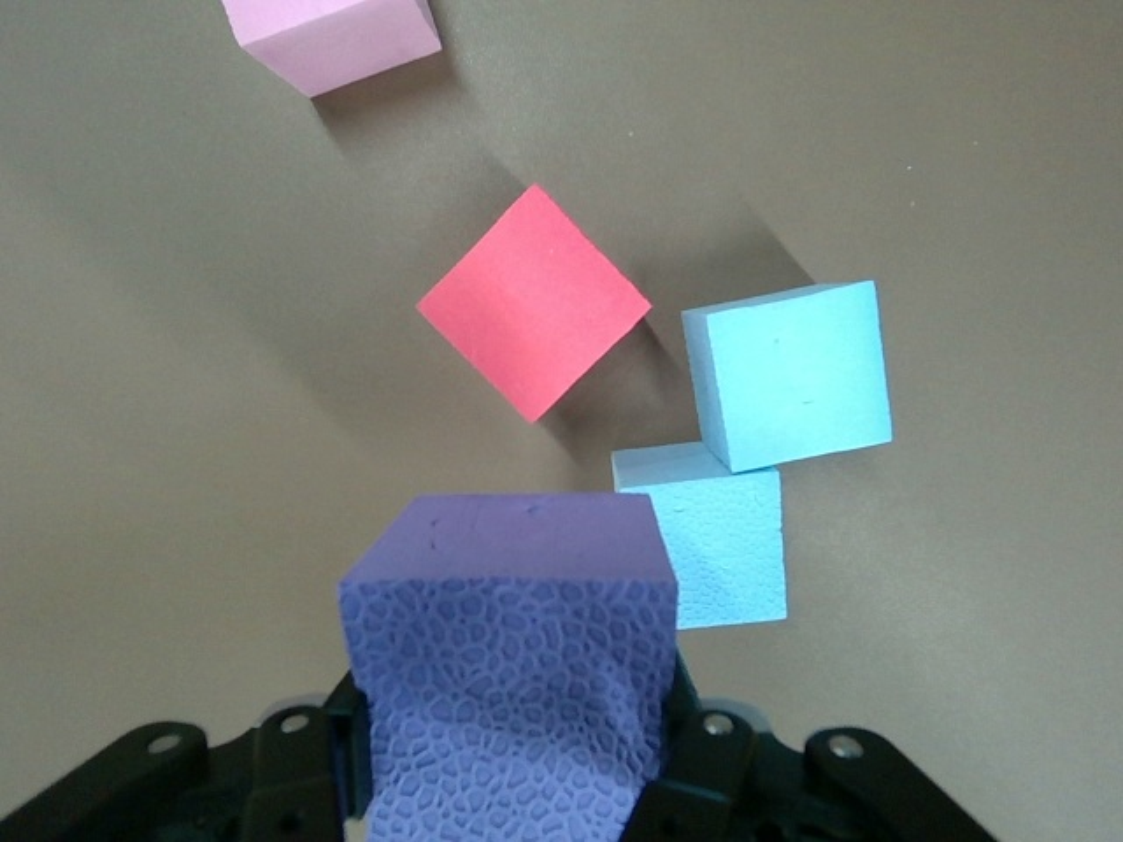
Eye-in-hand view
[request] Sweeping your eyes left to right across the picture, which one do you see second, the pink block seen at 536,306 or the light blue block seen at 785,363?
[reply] the light blue block
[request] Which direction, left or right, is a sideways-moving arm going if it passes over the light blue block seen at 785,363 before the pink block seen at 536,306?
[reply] left
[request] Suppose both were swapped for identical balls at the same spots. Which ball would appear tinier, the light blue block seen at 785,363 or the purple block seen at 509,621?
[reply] the light blue block
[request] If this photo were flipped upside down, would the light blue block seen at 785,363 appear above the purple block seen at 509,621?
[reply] no
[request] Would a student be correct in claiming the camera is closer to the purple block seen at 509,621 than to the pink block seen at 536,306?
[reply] yes
